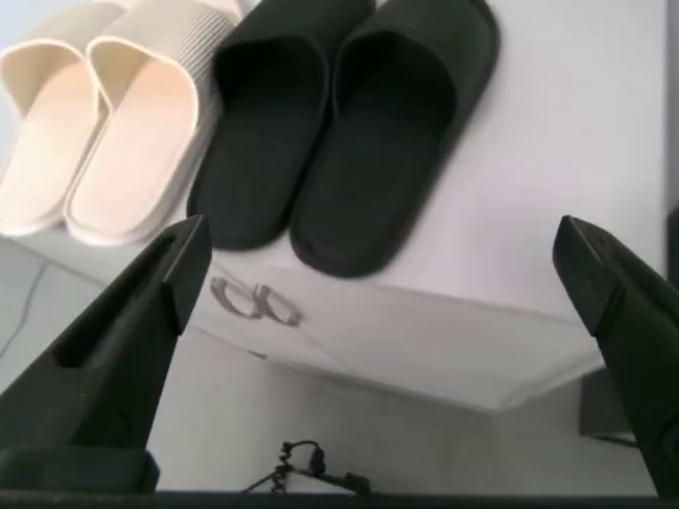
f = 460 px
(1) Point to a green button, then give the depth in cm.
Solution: No green button in view, so I can't say.
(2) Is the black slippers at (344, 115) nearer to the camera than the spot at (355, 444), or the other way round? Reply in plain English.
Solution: The black slippers at (344, 115), by the look of it.
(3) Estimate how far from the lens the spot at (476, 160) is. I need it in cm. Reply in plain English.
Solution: Depth: 34.5 centimetres.
